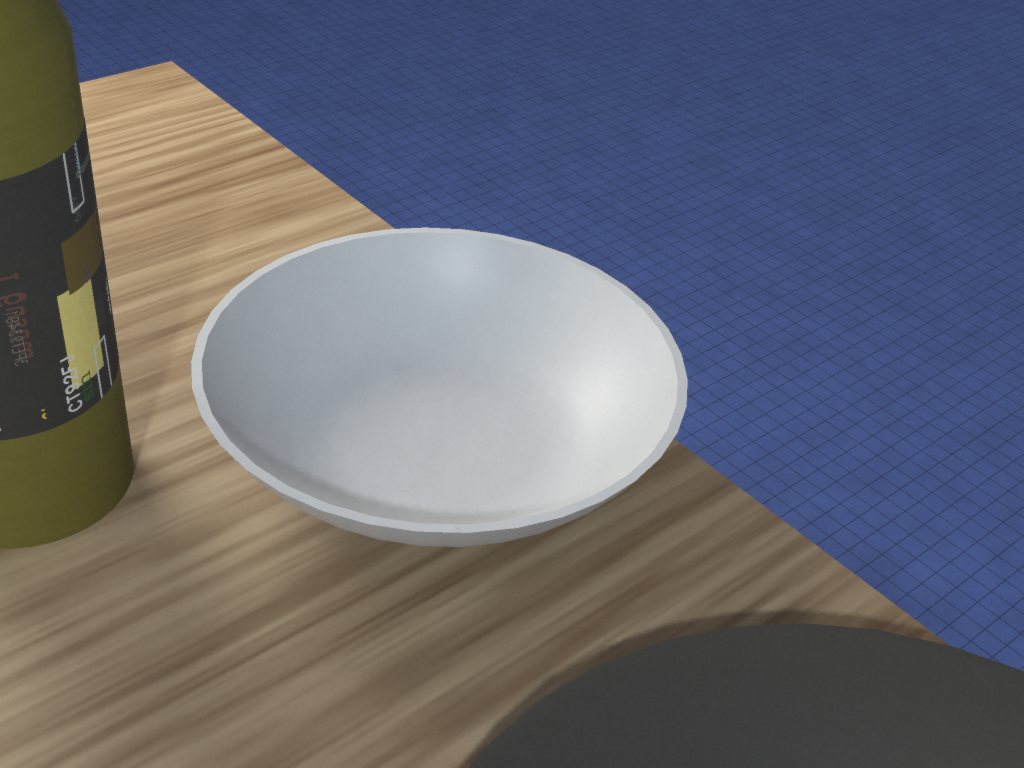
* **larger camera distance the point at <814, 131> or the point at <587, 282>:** The point at <814, 131>
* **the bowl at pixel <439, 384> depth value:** 423 millimeters
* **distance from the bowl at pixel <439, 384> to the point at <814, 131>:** 2116 millimeters
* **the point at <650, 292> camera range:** 1926 millimeters
